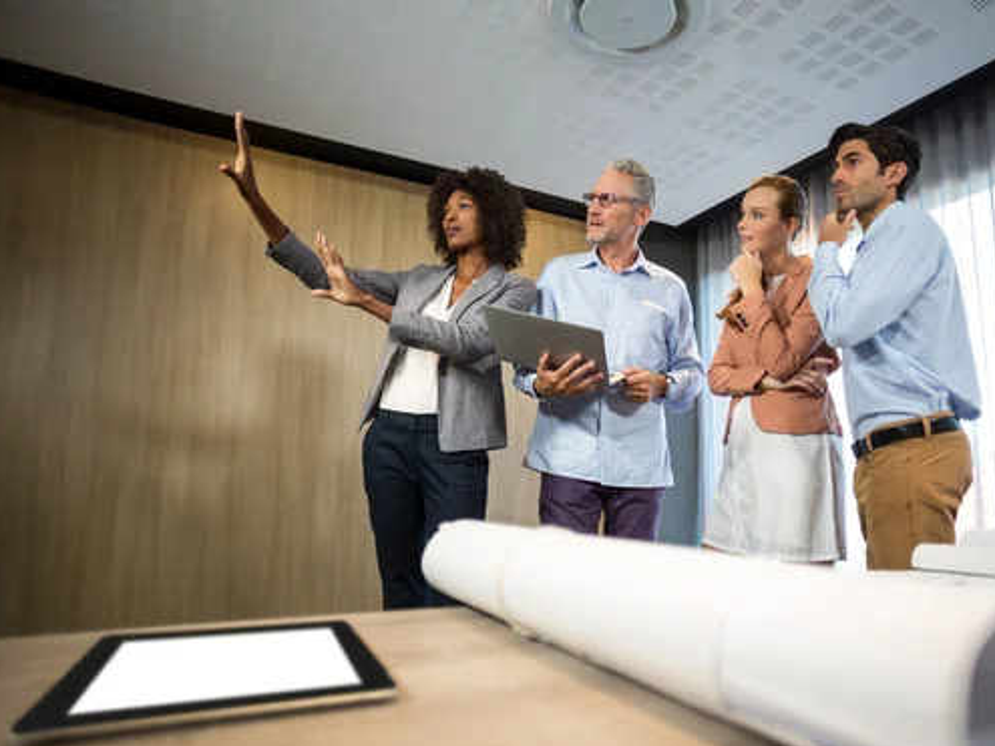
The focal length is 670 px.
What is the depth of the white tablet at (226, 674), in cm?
39.5
